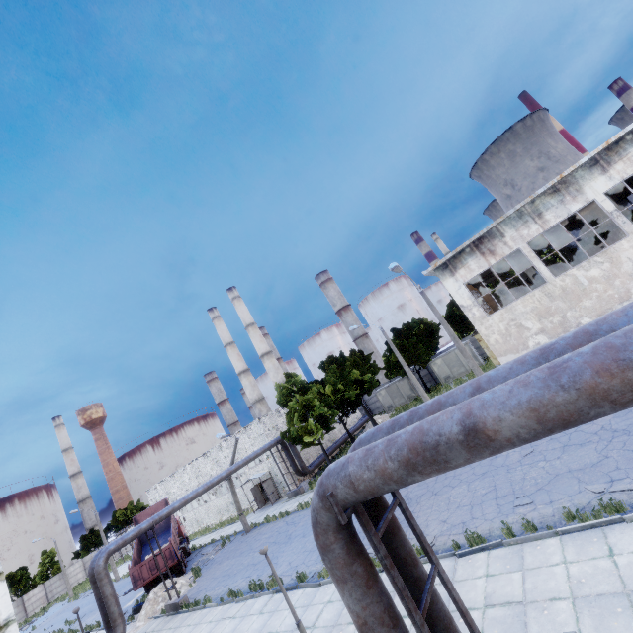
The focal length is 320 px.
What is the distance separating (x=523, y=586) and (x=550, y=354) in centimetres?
763

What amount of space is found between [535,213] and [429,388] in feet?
95.5

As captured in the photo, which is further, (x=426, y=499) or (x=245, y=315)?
(x=245, y=315)

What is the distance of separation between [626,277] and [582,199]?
4771mm

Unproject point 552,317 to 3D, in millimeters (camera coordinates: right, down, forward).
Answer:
(13753, 86, 18453)

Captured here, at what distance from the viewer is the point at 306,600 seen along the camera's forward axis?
1227 cm

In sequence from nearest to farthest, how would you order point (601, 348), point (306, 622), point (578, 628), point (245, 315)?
point (601, 348)
point (578, 628)
point (306, 622)
point (245, 315)

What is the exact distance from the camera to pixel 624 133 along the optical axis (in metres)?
16.0

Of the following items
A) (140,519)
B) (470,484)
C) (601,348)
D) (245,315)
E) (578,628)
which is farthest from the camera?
(245,315)

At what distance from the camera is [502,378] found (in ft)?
12.9

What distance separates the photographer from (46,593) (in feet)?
180

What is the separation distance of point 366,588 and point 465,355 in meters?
14.8

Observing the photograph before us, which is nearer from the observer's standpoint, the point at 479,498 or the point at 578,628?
the point at 578,628

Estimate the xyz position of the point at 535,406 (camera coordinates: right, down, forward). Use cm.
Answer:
(198, 82, 286)

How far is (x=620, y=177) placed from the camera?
16.5m

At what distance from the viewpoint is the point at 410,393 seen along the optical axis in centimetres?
4262

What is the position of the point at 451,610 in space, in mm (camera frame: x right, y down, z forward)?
(3476, 7576, 8148)

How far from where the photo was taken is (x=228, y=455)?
3544 cm

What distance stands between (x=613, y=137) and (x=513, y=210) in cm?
522

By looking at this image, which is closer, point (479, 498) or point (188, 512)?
point (479, 498)

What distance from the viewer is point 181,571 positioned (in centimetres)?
2511

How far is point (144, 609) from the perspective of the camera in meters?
20.7

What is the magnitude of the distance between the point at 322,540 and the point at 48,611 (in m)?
73.4
